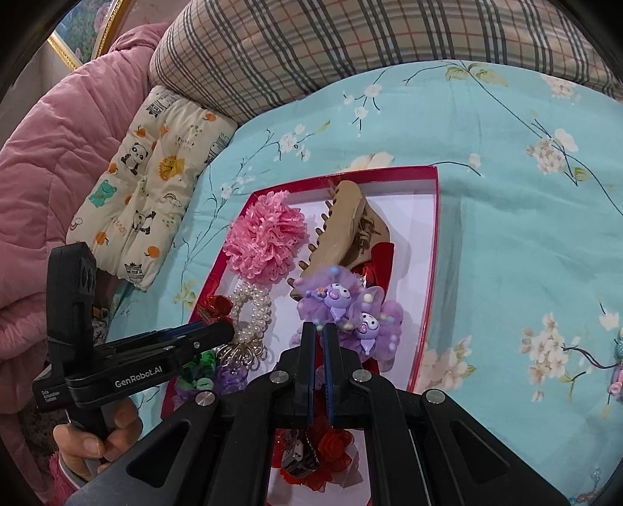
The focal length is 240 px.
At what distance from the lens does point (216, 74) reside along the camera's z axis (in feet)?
1.073

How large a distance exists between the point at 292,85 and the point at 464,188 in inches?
13.49

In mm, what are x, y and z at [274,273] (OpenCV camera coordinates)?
(-38, 6, 218)

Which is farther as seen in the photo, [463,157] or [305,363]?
[463,157]

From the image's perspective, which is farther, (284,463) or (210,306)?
(210,306)

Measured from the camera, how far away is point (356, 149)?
0.783 feet

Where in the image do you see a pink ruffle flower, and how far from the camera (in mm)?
[265, 239], 206 mm

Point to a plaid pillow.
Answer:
[331, 51]

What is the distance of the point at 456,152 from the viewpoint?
177mm

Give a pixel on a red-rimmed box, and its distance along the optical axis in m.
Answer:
(434, 249), 0.137 m

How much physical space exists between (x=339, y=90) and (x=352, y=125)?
9.4 cm

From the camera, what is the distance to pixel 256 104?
1.278ft

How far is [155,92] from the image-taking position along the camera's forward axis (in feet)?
1.155

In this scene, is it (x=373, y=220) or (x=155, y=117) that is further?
(x=155, y=117)

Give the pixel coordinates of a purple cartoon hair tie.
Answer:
(351, 313)

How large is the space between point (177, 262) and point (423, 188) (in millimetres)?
366

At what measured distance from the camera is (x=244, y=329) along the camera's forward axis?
0.204m

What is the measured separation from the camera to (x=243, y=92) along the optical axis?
0.364 metres

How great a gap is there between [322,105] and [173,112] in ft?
1.156

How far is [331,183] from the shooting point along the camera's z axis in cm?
22.0

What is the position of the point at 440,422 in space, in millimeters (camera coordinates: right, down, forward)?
(37, 46, 54)

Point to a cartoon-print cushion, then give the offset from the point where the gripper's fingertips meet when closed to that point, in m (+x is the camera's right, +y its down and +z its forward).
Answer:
(148, 183), offset (-0.368, -0.219, 0.281)

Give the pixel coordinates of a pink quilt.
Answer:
(51, 156)
